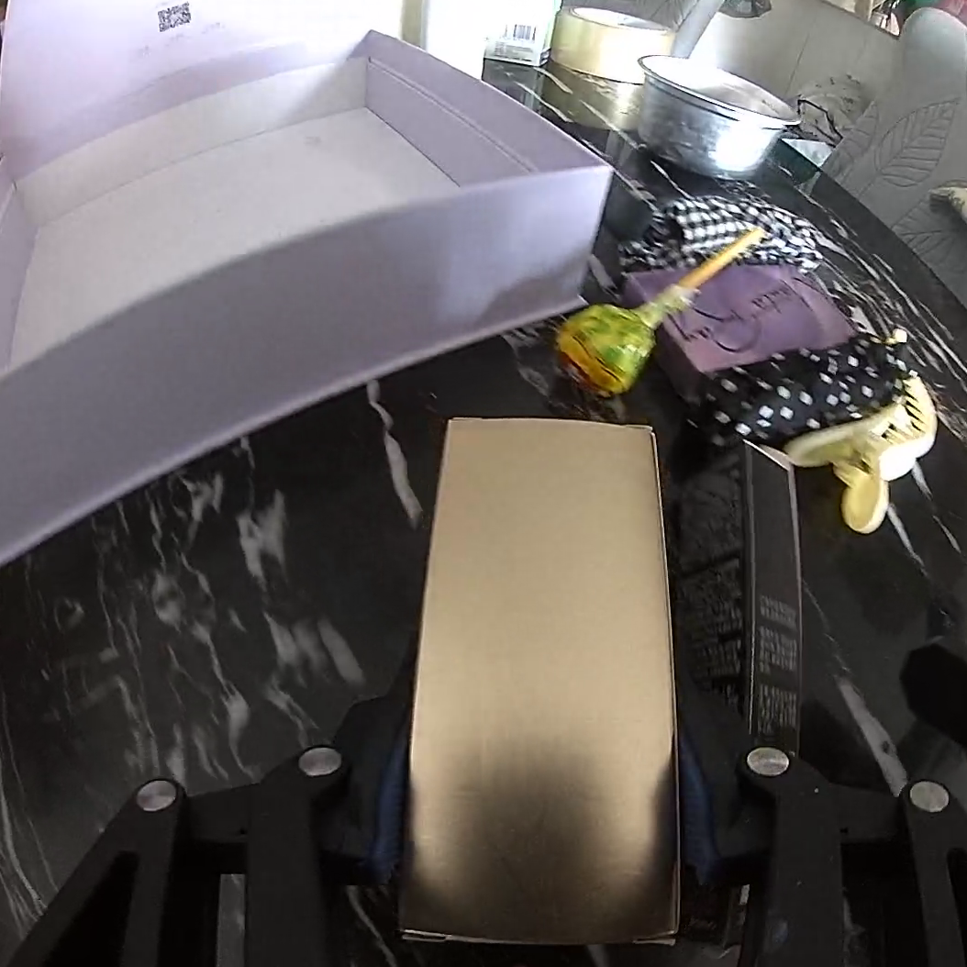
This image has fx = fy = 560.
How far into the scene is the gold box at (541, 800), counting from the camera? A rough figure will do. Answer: Depth: 8 cm.
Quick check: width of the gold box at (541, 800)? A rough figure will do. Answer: Maybe 4 cm.
